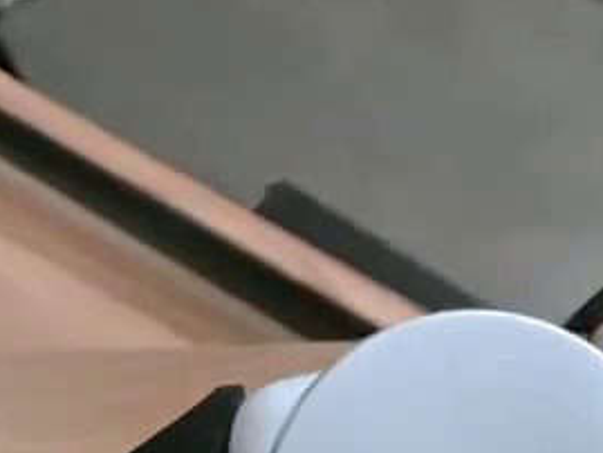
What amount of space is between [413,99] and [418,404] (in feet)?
4.735

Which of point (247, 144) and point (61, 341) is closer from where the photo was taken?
point (61, 341)

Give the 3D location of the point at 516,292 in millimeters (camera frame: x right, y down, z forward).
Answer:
(382, 117, 1266)

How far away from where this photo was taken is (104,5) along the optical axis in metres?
1.604

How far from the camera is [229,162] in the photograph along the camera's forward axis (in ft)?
4.624

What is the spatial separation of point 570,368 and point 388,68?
1485 mm

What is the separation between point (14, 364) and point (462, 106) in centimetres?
134.9

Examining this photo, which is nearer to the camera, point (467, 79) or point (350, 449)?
point (350, 449)

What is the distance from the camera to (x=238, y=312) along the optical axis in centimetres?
36.5

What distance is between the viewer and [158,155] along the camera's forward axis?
1.417 m

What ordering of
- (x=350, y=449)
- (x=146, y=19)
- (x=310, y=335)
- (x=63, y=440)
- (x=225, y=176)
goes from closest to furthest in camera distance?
(x=350, y=449) → (x=63, y=440) → (x=310, y=335) → (x=225, y=176) → (x=146, y=19)

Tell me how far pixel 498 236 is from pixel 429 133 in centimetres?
25.3

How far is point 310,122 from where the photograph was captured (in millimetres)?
1451

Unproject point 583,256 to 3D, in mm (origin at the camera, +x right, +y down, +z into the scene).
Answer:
(514, 55, 1296)

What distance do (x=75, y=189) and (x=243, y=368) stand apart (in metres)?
0.230

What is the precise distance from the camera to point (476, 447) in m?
0.067

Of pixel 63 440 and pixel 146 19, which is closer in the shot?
pixel 63 440

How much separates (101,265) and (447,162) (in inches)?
43.15

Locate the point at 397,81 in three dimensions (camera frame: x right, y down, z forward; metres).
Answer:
(0.197, -0.288, 1.493)

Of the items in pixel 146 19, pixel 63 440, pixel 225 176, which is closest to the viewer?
pixel 63 440

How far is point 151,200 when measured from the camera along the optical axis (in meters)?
0.384

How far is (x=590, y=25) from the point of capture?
155.7cm

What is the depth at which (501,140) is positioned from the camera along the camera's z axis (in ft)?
4.665
